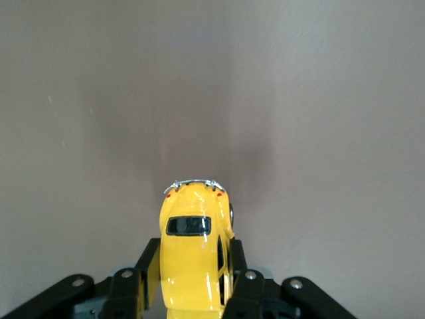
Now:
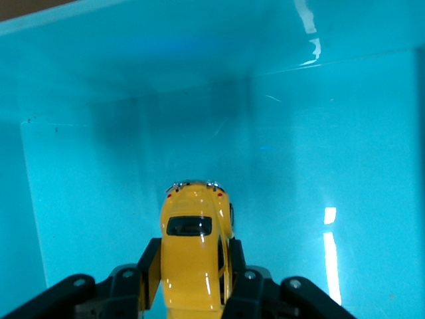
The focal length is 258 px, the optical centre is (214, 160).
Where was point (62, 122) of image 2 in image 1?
out of view
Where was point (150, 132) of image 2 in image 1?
out of view
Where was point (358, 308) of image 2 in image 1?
out of view
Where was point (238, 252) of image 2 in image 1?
on the gripper
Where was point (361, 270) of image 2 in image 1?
out of view
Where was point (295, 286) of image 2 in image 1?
on the gripper
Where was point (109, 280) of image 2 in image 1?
on the gripper
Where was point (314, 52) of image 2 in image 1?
out of view
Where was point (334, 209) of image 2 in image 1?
out of view
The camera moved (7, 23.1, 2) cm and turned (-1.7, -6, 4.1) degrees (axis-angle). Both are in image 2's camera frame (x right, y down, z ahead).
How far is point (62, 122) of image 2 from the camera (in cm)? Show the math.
Same point in image 1: out of view, so can't triangulate
Depth by eye ≈ 20.5 cm
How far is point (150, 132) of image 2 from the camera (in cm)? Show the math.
Same point in image 1: out of view, so can't triangulate
Depth by eye ≈ 18.9 cm
